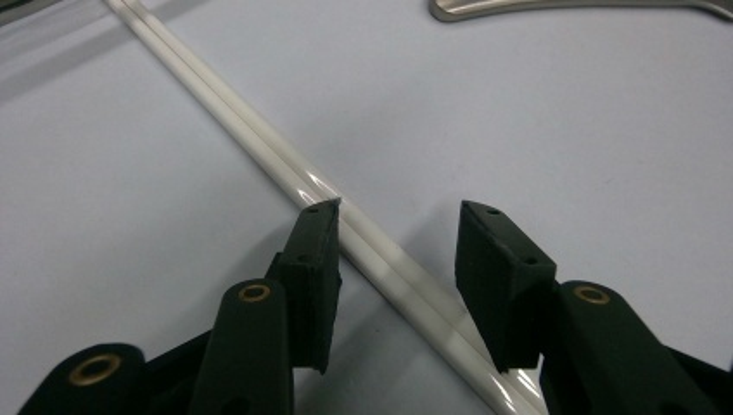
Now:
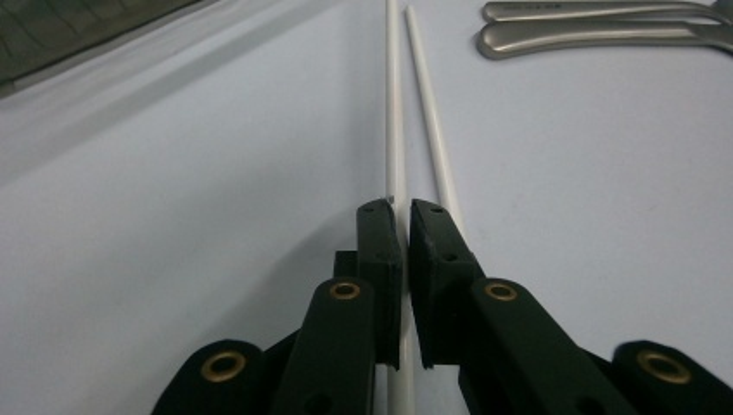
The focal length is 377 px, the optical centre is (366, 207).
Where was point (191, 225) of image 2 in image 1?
[103, 196]
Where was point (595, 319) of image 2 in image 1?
hidden
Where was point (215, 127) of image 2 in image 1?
[138, 95]
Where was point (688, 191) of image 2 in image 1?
[651, 163]
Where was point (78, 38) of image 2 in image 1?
out of view
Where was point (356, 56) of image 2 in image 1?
[296, 20]
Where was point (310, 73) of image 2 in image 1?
[244, 38]
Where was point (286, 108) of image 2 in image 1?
[214, 75]
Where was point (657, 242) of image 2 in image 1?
[610, 218]
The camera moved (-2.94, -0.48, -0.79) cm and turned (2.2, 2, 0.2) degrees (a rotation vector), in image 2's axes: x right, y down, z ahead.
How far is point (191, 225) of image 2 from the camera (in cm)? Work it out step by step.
In image 1: (103, 196)
Lens distortion: small
With the camera's turn undone = (103, 196) rotated by (-2.2, -2, -0.2) degrees = (83, 211)
Shift in x = 83 - 191 = -108 px
Pixels from centre = 83 - 366 = -283 px
Depth = (focal length * move right - pixels from centre * move ahead) / shift = (377 * (-2.94) - (-283) * (-0.79)) / (-108) = (-1108.38 - 223.57) / (-108) = -1331.95 / (-108) = 12.3 cm
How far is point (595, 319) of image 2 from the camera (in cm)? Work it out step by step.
In image 1: hidden, so can't triangulate
Depth by eye ≈ 12.6 cm
